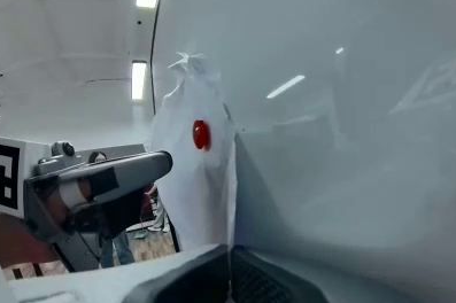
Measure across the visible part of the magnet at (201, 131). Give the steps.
True size ~ 2.9 cm
Edge pixels: (201, 119), (201, 149)
Apparent size = 149 - 119 = 30 px
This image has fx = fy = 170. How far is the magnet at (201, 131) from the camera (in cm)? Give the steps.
Depth = focal length * true size / apparent size = 170 * 2.9 / 30 = 16.4 cm
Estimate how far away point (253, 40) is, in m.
0.088
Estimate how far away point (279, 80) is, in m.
0.077
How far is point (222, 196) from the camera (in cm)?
14.8
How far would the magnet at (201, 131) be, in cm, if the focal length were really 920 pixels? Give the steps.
Depth = focal length * true size / apparent size = 920 * 2.9 / 30 = 88.9 cm
